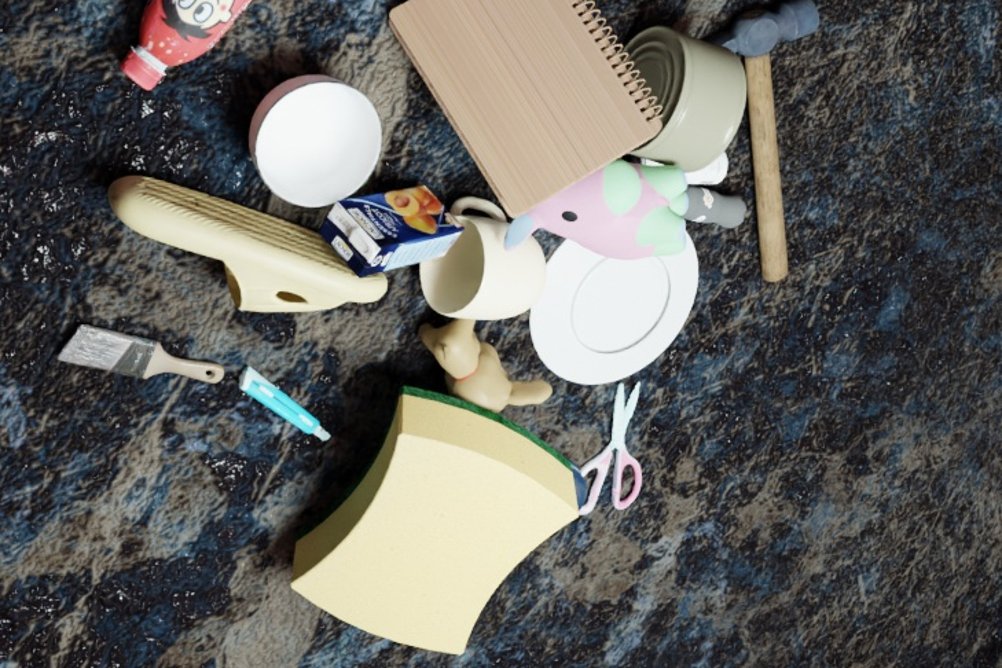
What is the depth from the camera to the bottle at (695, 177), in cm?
129.1
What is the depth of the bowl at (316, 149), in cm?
108.8
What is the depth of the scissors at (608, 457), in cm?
143.0
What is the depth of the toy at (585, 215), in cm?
120.9
